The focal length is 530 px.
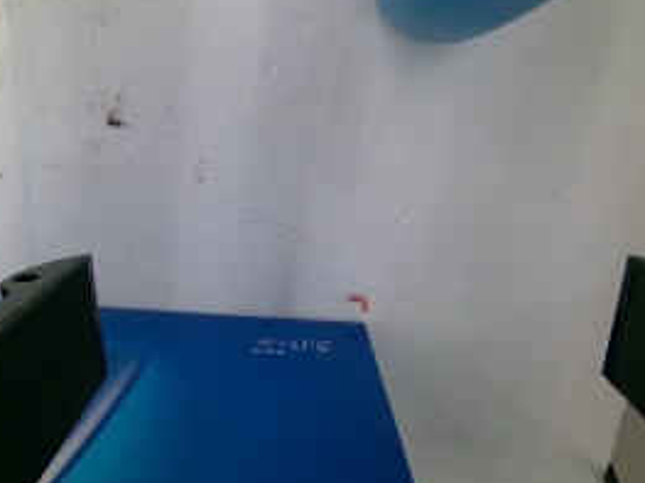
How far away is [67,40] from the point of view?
0.216 metres

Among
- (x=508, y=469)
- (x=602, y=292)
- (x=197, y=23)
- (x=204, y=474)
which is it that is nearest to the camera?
(x=204, y=474)

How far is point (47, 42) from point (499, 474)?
0.301 meters

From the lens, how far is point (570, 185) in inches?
9.70

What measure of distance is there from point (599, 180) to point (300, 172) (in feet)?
0.448

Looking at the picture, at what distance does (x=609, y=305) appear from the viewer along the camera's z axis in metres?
0.264

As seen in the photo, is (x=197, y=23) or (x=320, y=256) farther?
(x=320, y=256)

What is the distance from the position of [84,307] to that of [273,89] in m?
0.157

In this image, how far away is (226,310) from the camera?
250 mm

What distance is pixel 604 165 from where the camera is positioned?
0.245 metres

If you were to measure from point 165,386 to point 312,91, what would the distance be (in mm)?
132

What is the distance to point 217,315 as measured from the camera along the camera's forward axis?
0.247 m

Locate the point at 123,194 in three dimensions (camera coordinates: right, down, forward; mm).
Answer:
(-88, -20, 233)

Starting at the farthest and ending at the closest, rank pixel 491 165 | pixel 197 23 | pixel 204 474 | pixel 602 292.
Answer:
pixel 602 292 > pixel 491 165 > pixel 197 23 > pixel 204 474

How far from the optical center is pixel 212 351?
0.695ft

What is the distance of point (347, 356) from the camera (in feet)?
0.717

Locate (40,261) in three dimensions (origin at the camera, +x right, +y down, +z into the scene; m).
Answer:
(-0.129, 0.009, 0.238)

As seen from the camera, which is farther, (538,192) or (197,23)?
(538,192)

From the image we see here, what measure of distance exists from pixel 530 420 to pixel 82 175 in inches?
9.89

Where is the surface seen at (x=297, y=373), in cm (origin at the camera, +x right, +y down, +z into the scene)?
(-1.0, 5.1, 20.2)

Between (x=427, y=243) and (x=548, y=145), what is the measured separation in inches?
2.68

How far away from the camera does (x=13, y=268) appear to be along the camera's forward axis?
0.238 m

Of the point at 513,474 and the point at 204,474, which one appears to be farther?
the point at 513,474
